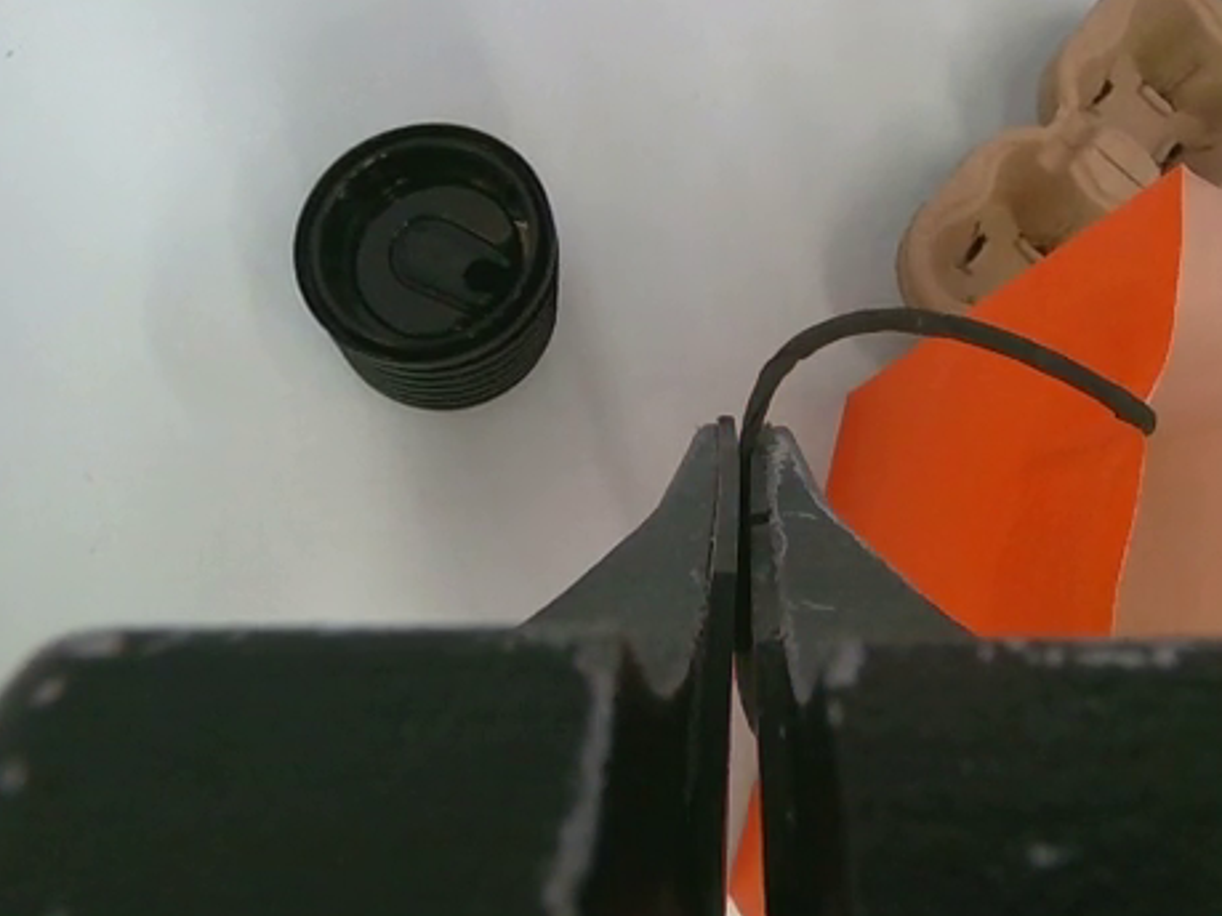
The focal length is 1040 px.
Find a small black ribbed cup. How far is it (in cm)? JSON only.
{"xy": [424, 248], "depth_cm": 38.1}
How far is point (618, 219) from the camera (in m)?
0.47
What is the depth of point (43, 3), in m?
0.45
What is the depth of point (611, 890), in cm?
4.1
